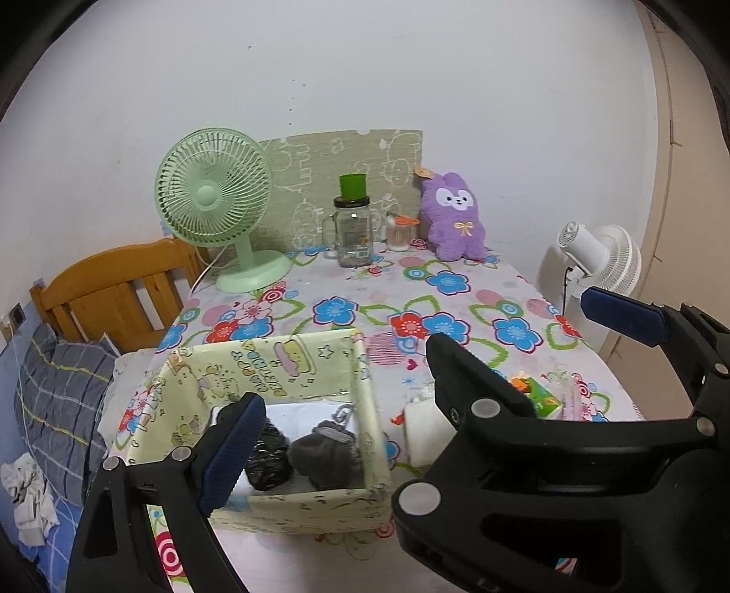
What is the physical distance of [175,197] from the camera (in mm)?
350

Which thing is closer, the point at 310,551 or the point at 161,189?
the point at 310,551

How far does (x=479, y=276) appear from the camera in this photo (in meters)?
0.53

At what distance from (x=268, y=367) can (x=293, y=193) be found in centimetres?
48.8

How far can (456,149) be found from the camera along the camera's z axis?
57.4cm

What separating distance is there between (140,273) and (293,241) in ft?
1.51

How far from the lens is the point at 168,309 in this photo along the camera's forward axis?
26.55 inches

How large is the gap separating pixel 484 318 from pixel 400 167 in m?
0.41

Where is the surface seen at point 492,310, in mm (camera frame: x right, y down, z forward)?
(206, -13, 430)

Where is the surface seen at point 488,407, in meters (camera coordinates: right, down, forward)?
(0.030, 0.022, 0.063)

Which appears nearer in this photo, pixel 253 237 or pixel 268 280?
pixel 268 280

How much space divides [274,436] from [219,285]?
0.42m

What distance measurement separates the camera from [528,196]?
656 millimetres

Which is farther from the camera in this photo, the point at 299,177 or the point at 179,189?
the point at 299,177

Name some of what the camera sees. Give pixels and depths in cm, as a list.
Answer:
- yellow cartoon-print box (319, 501): 12.9 cm

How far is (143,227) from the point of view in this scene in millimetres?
549

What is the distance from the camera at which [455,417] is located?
0.254 feet

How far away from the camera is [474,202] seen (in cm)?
57.8
